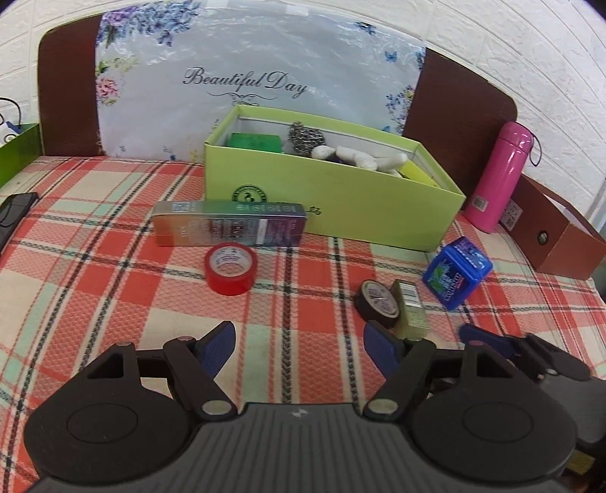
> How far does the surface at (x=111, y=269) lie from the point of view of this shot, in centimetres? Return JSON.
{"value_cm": 22.1}
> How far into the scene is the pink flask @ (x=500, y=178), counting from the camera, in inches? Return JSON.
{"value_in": 14.1}
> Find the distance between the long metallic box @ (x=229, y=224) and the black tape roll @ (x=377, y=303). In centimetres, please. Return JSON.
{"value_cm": 15.1}
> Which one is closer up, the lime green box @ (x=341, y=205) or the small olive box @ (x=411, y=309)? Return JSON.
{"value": "small olive box"}
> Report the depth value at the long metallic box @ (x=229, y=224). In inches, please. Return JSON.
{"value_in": 10.0}
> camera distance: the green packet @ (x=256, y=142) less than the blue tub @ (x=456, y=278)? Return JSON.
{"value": false}
